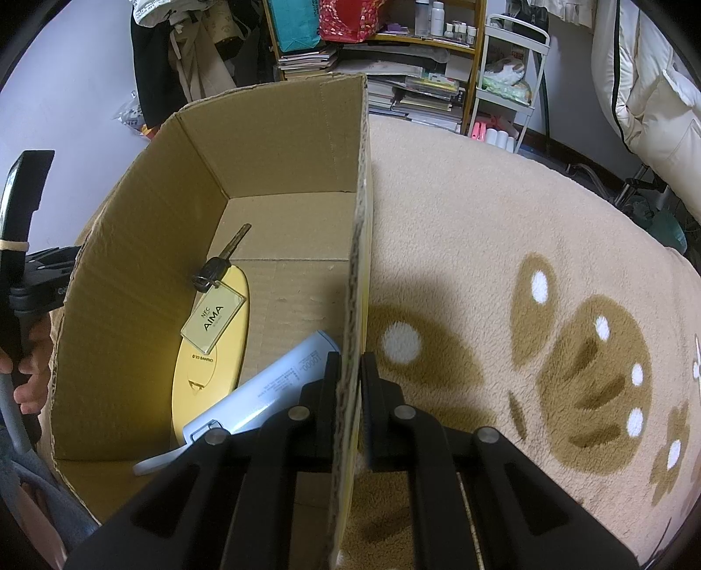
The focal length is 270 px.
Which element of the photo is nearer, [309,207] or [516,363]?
[516,363]

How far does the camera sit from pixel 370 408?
8.1cm

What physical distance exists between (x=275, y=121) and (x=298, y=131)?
18 mm

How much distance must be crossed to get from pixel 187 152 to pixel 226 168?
0.129 feet

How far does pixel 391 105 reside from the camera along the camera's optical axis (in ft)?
2.605

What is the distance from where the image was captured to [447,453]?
6.0cm

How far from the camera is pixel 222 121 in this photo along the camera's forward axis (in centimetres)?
15.0

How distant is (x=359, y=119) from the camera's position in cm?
15.2

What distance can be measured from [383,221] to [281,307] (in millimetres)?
105

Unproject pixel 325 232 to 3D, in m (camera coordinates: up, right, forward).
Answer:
(0.045, -0.020, 0.206)

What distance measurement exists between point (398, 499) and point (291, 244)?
195 mm

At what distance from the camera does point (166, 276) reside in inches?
6.26

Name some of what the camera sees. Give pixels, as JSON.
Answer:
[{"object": "box wall", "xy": [357, 272]}]

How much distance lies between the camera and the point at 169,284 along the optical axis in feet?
0.534

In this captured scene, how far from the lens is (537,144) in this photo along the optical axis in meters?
0.855

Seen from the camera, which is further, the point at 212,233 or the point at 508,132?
the point at 508,132

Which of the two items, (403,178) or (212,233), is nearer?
(212,233)

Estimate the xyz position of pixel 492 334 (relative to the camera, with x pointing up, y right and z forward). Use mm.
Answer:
(-30, 98, 166)
